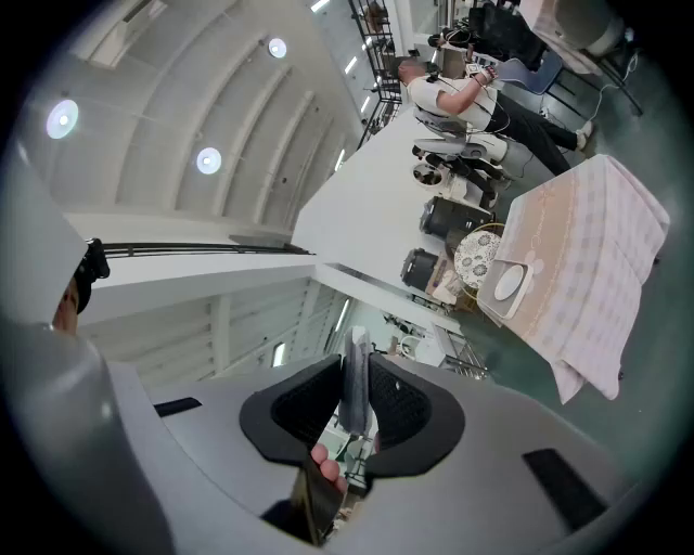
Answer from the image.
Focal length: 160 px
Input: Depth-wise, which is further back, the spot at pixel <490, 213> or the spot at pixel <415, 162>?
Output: the spot at pixel <415, 162>
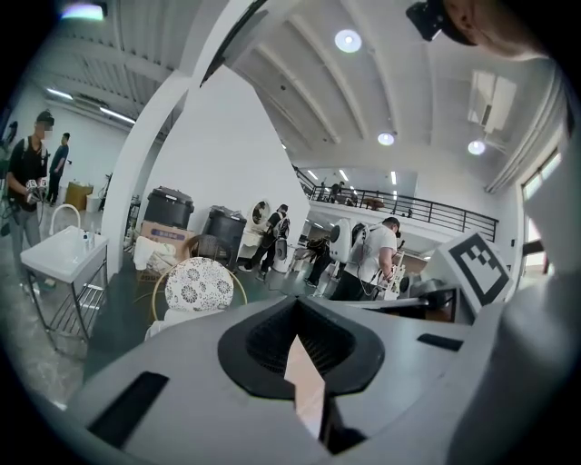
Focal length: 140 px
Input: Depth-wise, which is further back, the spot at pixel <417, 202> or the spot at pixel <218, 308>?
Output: the spot at pixel <417, 202>
